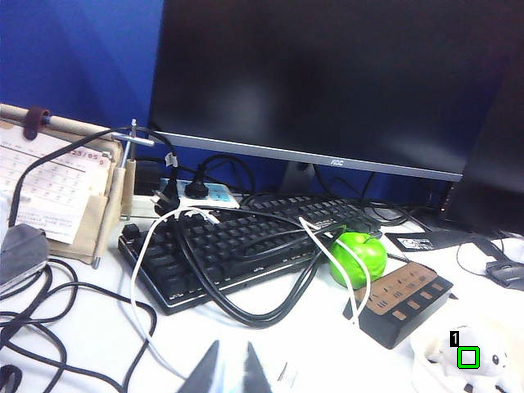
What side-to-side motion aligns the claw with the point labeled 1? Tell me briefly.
208 millimetres to the right or so.

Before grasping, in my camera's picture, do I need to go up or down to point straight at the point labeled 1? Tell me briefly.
Should be down.

